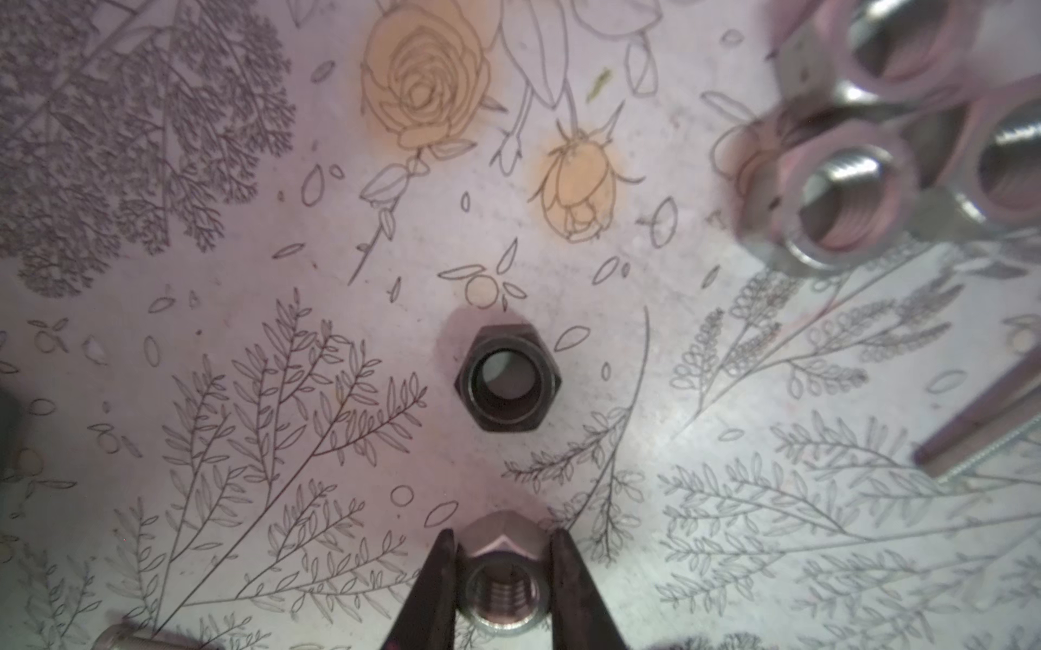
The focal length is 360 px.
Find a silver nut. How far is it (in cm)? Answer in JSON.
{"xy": [504, 545], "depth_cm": 8.4}
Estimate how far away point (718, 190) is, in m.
0.074
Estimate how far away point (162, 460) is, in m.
0.095
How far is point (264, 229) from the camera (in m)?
0.081
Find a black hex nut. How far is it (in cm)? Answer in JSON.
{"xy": [504, 411], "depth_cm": 7.9}
